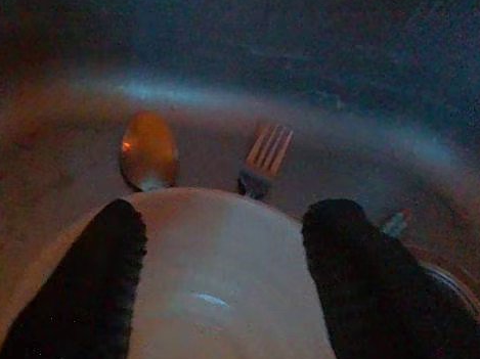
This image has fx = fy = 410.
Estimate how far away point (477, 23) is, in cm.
25.7
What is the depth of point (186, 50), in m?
0.28
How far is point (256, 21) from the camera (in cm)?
26.3
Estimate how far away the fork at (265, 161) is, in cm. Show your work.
Real size ~ 2.5 cm
Edge pixels: (249, 154), (280, 167)
Size in pixels = sqrt((280 - 249)**2 + (167 - 154)**2) = 34 px
Distance = focal length * real size / size in pixels = 410 * 2.5 / 34 = 30.1 cm
